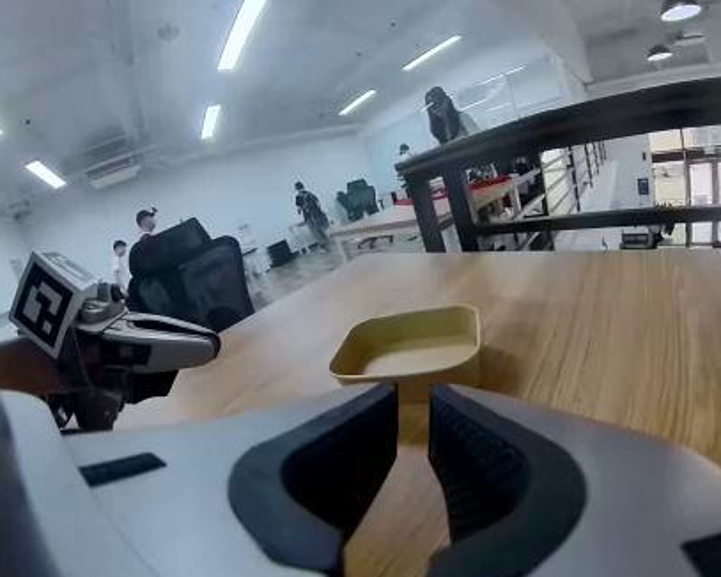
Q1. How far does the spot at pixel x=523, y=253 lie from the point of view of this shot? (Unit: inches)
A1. Maybe 18.1 inches.

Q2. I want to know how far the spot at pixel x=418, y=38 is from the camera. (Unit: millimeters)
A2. That's 3407 millimeters.

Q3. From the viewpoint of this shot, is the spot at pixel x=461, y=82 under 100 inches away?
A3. nope

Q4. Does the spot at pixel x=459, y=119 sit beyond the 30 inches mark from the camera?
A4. yep

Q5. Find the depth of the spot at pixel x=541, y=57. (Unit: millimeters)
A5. It's about 2659 millimeters away.

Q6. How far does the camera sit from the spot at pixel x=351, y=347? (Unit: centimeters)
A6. 34.9 centimeters from the camera.

